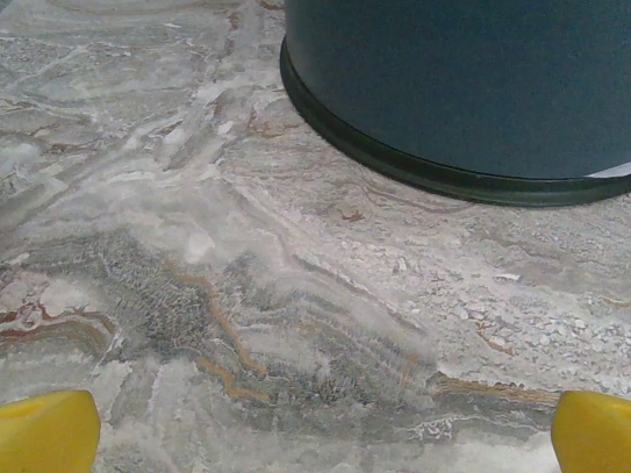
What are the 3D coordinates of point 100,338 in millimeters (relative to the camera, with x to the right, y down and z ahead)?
(-78, 37, 163)

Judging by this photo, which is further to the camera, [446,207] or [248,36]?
[248,36]

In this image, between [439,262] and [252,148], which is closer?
[439,262]

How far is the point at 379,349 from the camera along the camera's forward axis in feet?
0.52

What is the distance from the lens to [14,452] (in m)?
0.07

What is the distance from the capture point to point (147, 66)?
269mm

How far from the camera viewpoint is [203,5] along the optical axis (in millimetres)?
313

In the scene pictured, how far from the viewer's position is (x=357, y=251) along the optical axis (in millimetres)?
185

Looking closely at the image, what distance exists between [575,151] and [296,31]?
13.4 cm

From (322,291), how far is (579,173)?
0.385 feet

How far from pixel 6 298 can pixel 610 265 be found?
0.777ft

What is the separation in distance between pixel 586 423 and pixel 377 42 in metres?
0.14

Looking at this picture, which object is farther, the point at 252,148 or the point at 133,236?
the point at 252,148

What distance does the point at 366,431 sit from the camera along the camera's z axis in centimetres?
14.2

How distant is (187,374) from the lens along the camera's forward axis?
15.5 centimetres

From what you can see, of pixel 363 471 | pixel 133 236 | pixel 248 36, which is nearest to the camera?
pixel 363 471

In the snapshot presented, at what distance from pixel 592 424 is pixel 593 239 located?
13.2 cm

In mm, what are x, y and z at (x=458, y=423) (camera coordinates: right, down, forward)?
(45, 60, 143)

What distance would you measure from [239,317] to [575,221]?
146 mm

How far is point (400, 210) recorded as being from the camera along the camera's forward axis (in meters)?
0.20

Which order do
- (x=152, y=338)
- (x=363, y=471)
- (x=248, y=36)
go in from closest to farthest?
1. (x=363, y=471)
2. (x=152, y=338)
3. (x=248, y=36)

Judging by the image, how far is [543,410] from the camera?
0.475 feet

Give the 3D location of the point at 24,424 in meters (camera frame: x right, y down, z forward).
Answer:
(-0.046, 0.030, 0.070)
